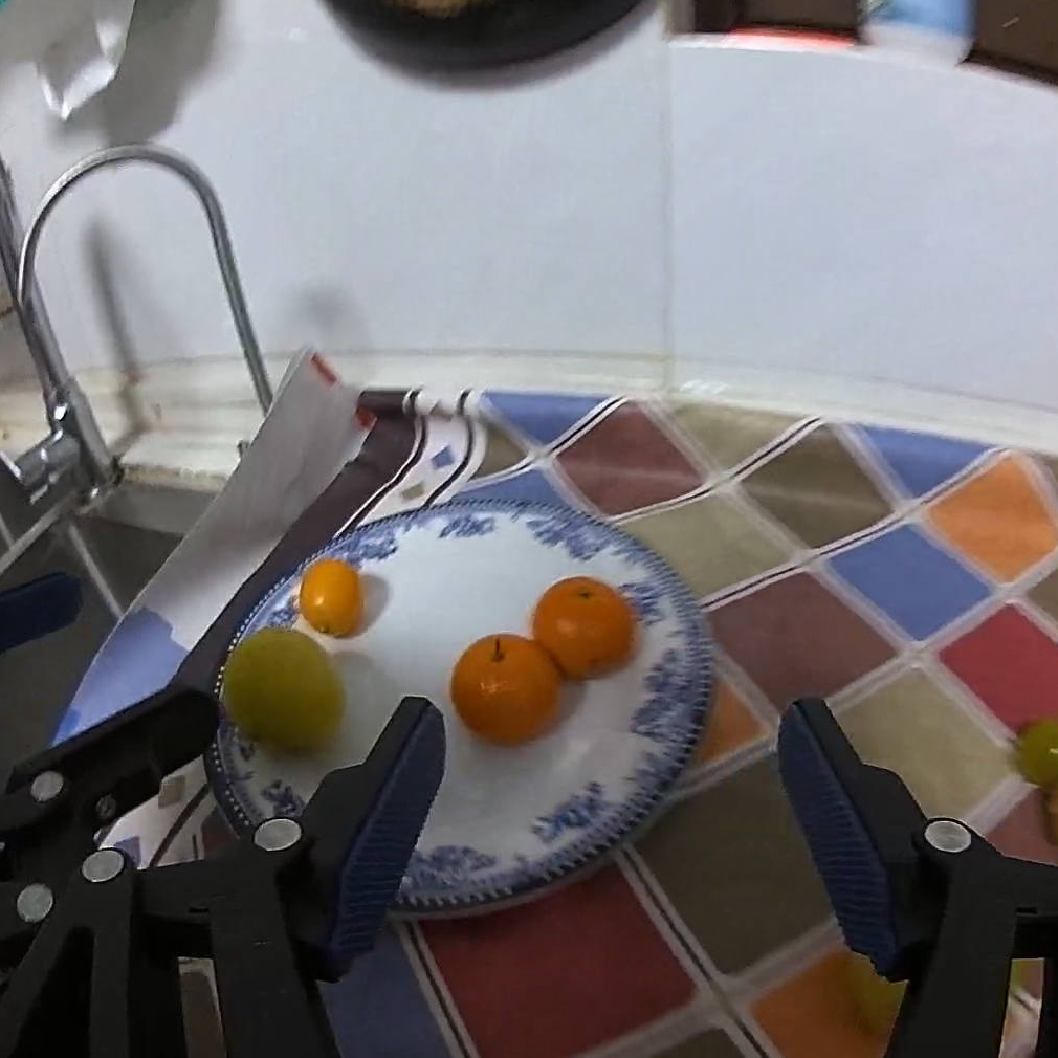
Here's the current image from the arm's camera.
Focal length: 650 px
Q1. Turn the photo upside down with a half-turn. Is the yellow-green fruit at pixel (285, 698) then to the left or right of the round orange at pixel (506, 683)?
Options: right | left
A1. right

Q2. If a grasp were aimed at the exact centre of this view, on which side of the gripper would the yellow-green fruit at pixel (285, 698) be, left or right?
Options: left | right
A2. left

